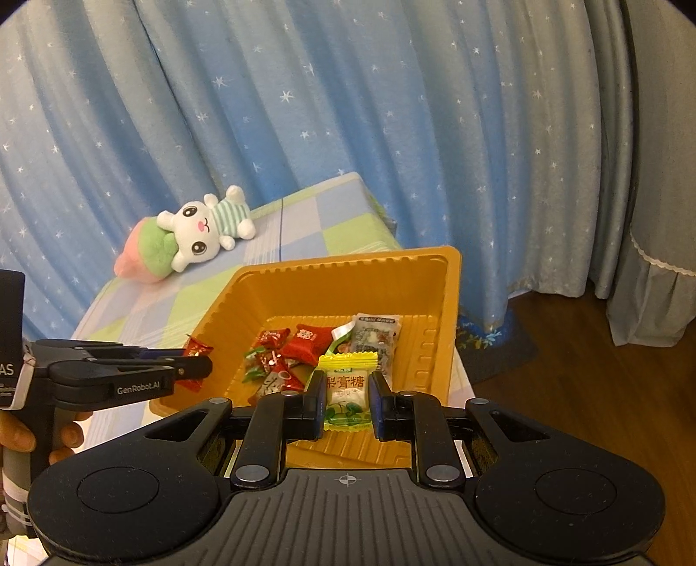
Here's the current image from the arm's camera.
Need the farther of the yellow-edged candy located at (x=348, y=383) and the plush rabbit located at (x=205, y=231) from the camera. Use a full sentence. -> As for the yellow-edged candy located at (x=348, y=383) and the plush rabbit located at (x=205, y=231), the farther away is the plush rabbit.
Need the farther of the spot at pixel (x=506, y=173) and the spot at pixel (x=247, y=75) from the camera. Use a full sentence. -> As for the spot at pixel (x=506, y=173) and the spot at pixel (x=247, y=75), the farther away is the spot at pixel (x=506, y=173).
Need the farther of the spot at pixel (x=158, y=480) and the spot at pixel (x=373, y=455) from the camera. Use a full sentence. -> As for the spot at pixel (x=158, y=480) and the spot at pixel (x=373, y=455), the farther away is the spot at pixel (x=373, y=455).
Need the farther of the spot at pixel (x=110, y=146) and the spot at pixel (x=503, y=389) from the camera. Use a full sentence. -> As for the spot at pixel (x=110, y=146) and the spot at pixel (x=503, y=389), the farther away is the spot at pixel (x=503, y=389).
